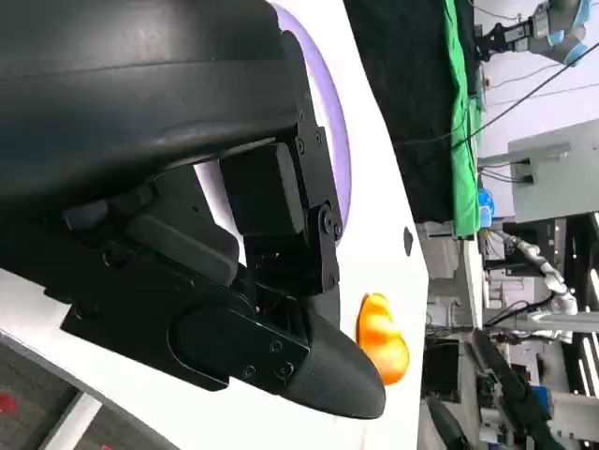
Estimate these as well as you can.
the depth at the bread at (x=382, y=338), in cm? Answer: 40.0 cm
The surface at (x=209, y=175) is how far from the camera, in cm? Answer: 22.1 cm
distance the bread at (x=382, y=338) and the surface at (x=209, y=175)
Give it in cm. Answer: 27.4 cm
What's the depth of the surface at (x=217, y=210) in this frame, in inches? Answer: 8.8 in
